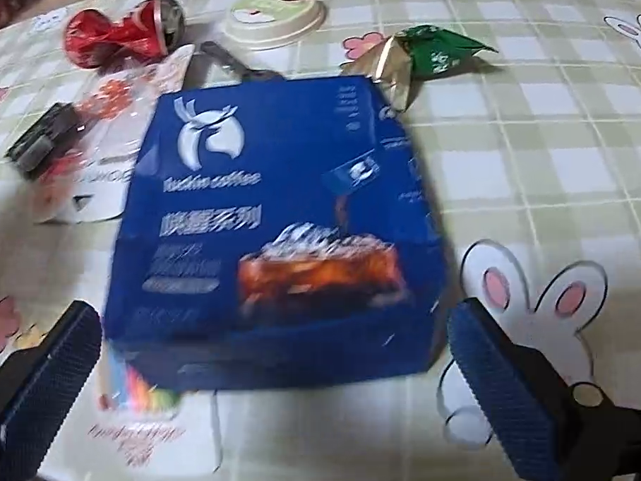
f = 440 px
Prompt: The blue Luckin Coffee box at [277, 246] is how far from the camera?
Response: 0.186 m

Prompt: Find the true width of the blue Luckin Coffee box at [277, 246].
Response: 0.145 m

